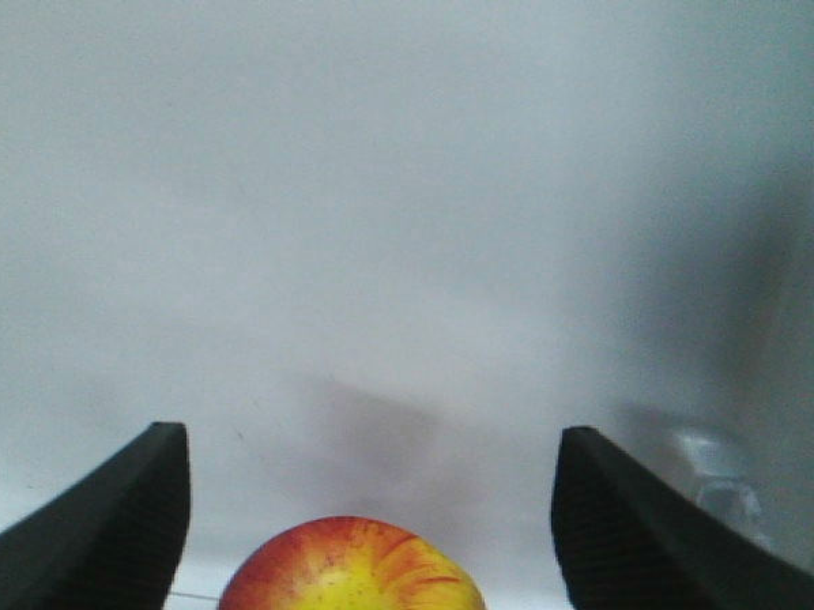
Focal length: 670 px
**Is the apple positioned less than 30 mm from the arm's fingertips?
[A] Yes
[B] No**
B

